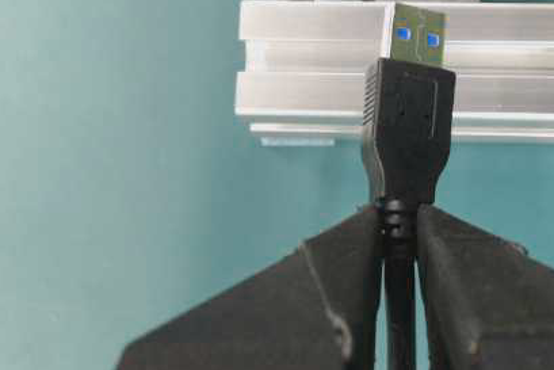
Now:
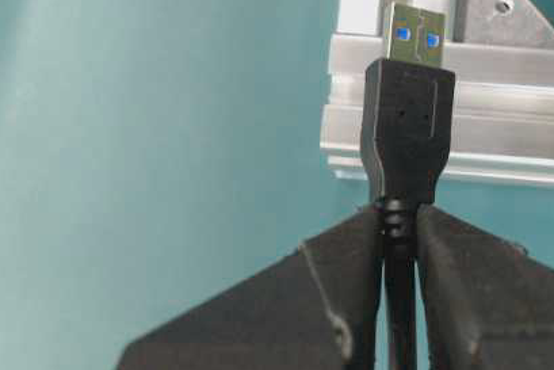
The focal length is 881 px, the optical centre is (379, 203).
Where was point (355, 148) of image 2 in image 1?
[275, 114]
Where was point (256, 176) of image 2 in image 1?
[182, 151]
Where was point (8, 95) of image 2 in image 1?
out of view
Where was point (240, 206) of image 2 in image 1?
[168, 182]
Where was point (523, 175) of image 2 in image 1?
hidden
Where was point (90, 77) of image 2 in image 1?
[5, 63]
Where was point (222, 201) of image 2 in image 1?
[150, 178]
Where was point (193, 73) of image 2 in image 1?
[110, 52]
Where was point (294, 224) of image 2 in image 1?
[224, 195]
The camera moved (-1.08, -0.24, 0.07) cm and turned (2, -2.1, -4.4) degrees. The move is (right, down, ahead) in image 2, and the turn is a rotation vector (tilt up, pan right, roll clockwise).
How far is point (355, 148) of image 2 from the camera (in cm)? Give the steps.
In image 1: (275, 114)
Lens distortion: small
Corrected for the turn = (275, 114) rotated by (-2, 2.1, 4.4) degrees = (314, 139)
Disparity in x = 314 - 355 = -41 px
Pixels from centre = 314 - 379 = -65 px
Depth = (focal length * move right - pixels from centre * move ahead) / disparity = (881 * (-1.08) - (-65) * 0.07) / (-41) = (-951.48 - (-4.55)) / (-41) = -946.93 / (-41) = 23.1 cm
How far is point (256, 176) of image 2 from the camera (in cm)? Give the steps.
In image 1: (182, 151)
Lens distortion: small
Corrected for the turn = (182, 151) rotated by (-2, 2.1, 4.4) degrees = (219, 168)
Disparity in x = 219 - 256 = -37 px
Pixels from centre = 219 - 379 = -160 px
Depth = (focal length * move right - pixels from centre * move ahead) / disparity = (881 * (-1.08) - (-160) * 0.07) / (-37) = (-951.48 - (-11.2)) / (-37) = -940.28 / (-37) = 25.4 cm
